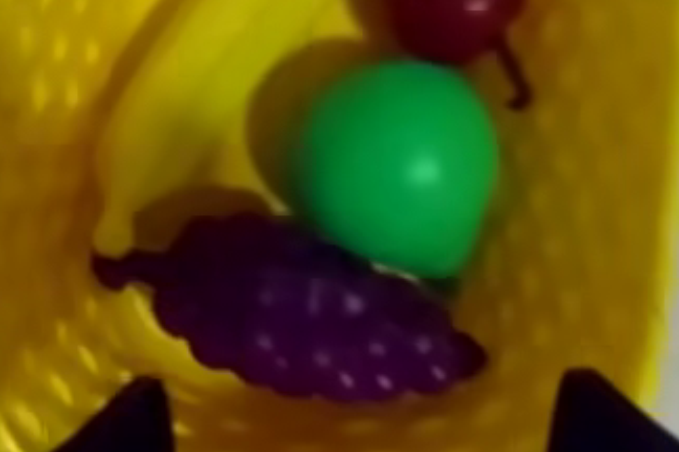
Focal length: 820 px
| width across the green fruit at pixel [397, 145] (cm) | 6.2 |
